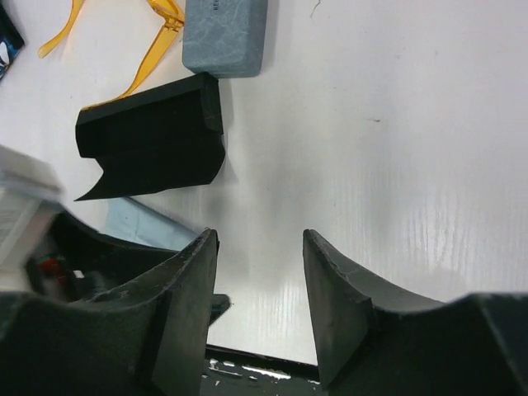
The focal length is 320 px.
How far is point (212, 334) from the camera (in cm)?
31.5
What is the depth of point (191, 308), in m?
0.092
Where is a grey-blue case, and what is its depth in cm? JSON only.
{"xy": [224, 30], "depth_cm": 26.1}
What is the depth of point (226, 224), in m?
0.305
